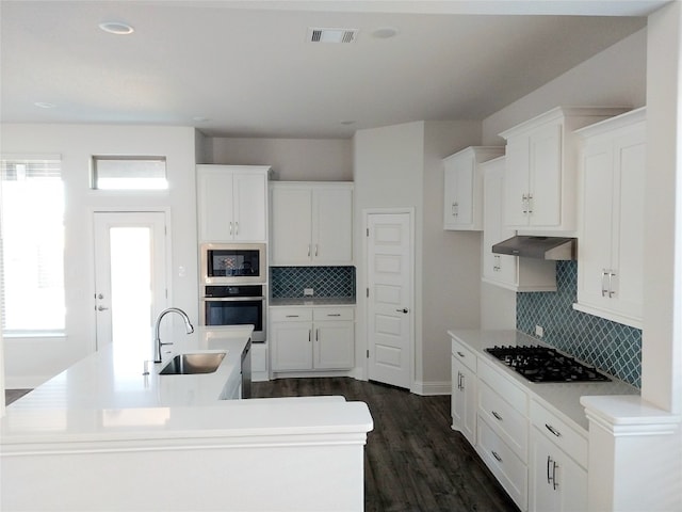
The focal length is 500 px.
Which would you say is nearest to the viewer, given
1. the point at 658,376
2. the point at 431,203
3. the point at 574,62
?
the point at 658,376

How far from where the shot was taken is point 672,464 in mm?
2107

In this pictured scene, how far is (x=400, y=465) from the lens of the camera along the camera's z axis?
3.80 m

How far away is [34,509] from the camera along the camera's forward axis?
5.64 feet

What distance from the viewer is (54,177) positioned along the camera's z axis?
563cm

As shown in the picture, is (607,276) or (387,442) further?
(387,442)

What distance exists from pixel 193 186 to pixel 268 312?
1706mm

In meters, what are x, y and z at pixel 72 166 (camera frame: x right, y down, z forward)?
(-3.00, -1.00, 5.58)

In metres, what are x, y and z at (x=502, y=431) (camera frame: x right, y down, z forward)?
(1.09, 1.19, 3.37)

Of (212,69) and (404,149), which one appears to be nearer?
(212,69)

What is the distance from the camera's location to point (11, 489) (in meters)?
1.71

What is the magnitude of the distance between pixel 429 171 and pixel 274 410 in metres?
3.98

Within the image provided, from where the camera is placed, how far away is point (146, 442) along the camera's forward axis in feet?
5.65

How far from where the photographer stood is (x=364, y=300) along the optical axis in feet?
19.5

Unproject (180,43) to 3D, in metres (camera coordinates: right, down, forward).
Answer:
(-1.01, -1.34, 3.14)

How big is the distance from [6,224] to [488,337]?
533 centimetres

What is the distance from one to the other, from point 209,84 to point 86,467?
10.3 feet

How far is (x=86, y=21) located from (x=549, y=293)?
3616 millimetres

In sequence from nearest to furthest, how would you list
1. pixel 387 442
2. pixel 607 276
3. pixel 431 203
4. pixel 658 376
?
pixel 658 376, pixel 607 276, pixel 387 442, pixel 431 203

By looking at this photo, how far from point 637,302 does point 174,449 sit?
2149 millimetres

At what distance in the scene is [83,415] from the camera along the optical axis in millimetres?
1856

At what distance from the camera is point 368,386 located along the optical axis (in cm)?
577

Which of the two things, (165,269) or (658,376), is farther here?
(165,269)
